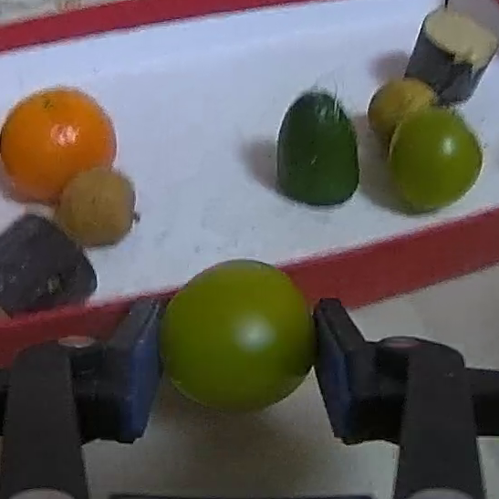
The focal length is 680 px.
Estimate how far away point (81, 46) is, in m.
0.322
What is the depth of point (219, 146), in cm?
27.4
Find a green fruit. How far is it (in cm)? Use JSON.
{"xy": [239, 336], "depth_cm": 13.1}
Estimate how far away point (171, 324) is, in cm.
13.8
